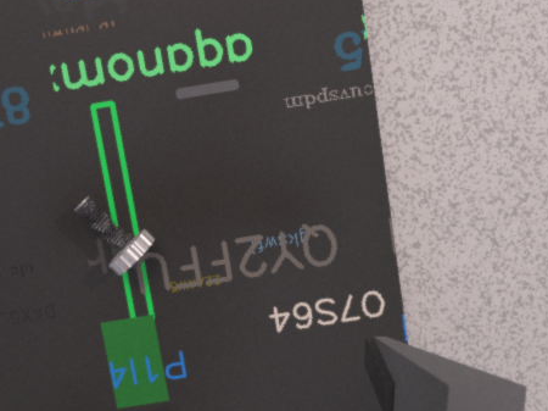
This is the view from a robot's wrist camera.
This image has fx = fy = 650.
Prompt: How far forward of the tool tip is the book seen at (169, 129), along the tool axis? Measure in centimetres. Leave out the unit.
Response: 5.8

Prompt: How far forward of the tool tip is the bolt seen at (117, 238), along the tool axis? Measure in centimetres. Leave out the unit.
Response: 4.7

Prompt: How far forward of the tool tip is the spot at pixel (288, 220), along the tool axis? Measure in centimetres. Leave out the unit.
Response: 5.6

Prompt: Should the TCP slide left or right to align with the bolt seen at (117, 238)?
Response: left

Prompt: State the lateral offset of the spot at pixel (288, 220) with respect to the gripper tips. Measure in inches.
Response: right by 1.4

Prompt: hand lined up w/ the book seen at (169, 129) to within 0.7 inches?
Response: No

